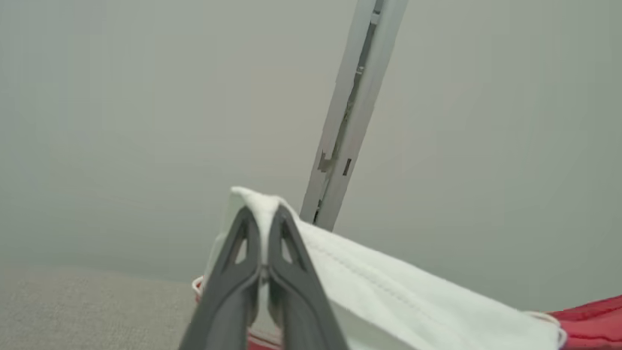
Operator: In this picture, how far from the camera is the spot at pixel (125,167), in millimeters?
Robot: Around 622 millimeters.
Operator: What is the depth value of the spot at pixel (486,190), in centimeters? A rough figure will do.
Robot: Around 82 centimeters.
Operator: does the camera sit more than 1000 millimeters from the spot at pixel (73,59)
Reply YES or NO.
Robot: NO.
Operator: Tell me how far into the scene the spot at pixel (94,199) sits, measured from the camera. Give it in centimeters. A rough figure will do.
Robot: Around 62 centimeters.
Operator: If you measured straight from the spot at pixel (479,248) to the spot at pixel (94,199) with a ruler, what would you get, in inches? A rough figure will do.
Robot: Around 33 inches.
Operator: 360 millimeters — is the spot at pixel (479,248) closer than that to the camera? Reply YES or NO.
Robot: NO.
